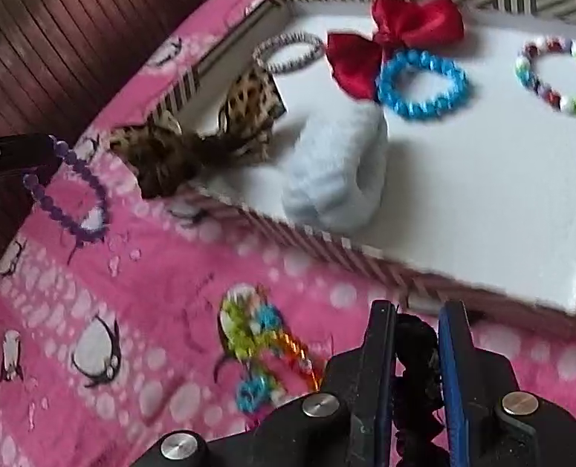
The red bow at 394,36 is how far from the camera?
0.309 m.

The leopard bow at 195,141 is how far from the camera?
0.294 m.

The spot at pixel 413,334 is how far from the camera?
0.116 m.

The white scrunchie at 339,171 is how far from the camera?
0.223 m.

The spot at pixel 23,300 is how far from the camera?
0.357 m.

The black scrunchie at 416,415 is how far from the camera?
0.112 m.

